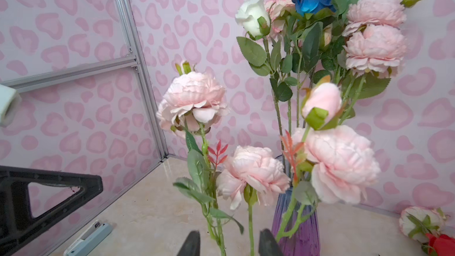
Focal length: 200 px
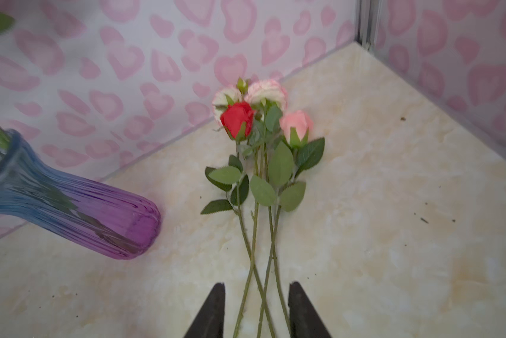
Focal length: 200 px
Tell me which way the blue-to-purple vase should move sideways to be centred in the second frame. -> right
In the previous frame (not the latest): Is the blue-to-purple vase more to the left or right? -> right
